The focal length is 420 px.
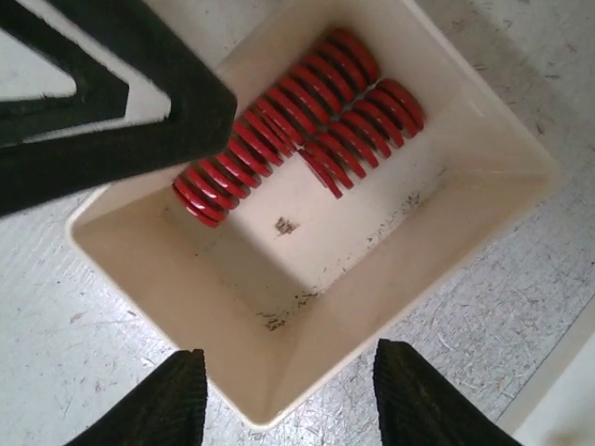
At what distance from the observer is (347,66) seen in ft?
0.59

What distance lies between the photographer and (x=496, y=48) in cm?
20.5

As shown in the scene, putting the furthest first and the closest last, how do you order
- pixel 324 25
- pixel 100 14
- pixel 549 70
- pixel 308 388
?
pixel 549 70, pixel 324 25, pixel 308 388, pixel 100 14

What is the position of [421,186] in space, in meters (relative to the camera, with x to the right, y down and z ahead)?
(0.062, -0.019, 0.212)

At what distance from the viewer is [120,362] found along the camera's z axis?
22.4 cm

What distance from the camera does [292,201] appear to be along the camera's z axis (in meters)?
0.21

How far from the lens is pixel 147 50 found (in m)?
0.08

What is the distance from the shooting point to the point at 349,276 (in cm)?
21.0

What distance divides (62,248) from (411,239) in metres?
0.18

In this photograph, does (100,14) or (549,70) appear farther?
(549,70)

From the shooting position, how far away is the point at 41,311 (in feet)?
0.72

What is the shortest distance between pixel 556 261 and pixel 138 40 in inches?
8.82

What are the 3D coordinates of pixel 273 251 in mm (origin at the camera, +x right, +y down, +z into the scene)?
(-12, 15, 214)

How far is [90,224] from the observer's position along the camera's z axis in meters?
0.16

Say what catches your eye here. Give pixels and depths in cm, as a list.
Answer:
- white tray (473, 196): 17.8 cm

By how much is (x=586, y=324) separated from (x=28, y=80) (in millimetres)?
313

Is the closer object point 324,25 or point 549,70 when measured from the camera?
point 324,25
